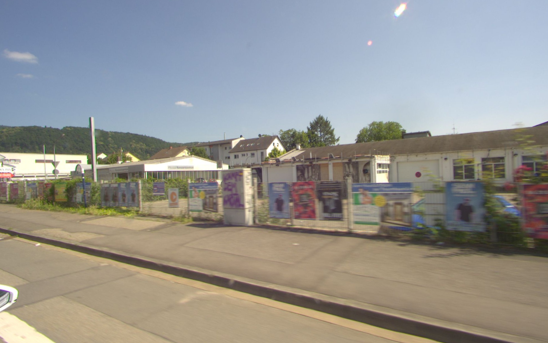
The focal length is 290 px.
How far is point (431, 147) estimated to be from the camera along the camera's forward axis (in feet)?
101

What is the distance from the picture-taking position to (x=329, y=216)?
6.51m

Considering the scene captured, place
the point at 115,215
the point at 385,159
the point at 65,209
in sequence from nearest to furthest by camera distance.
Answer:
1. the point at 115,215
2. the point at 65,209
3. the point at 385,159

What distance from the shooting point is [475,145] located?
2827cm

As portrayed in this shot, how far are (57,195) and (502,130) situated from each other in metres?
40.6

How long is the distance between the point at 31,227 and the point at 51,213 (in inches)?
111

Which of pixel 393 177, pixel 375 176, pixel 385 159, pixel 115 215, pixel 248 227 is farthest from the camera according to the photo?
pixel 393 177

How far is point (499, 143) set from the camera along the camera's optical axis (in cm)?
2754

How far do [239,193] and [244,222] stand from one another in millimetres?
724

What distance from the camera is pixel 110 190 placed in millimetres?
11263

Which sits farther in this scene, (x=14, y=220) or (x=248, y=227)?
(x=14, y=220)

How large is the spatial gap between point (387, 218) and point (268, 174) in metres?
25.2

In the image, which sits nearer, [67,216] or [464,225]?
[464,225]

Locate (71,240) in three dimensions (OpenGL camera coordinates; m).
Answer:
(-4.78, -1.55, -6.85)

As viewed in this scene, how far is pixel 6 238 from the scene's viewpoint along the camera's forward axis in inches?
318

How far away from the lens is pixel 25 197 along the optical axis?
15.7 meters

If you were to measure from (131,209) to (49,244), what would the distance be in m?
3.60

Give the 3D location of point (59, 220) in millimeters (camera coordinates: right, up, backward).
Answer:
(-7066, -1561, -9572)

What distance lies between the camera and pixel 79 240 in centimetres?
678

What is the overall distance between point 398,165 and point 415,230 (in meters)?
27.2

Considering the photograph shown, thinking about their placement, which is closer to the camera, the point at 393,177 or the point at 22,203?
the point at 22,203

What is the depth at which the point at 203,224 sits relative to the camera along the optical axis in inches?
315

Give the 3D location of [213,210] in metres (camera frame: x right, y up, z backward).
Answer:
(-1.75, -1.09, -8.41)
